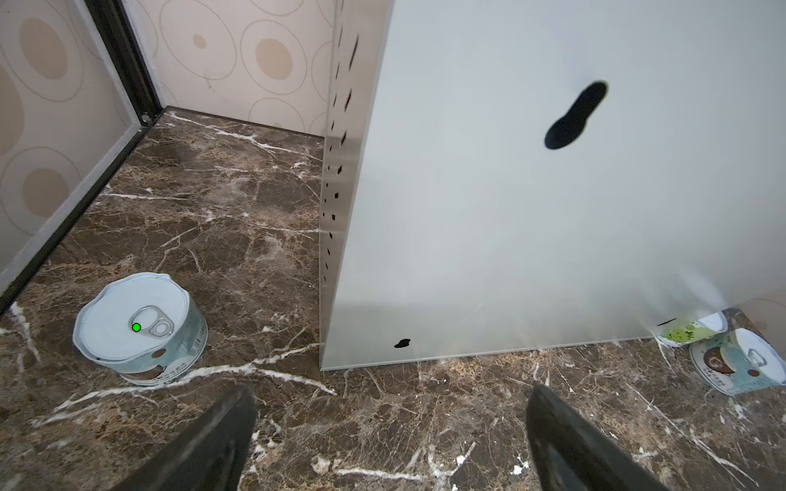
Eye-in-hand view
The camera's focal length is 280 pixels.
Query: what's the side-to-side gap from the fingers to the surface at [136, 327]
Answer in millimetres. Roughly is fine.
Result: About 202 mm left, I think.
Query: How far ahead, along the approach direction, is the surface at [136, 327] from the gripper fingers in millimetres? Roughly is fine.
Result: Roughly 111 mm.
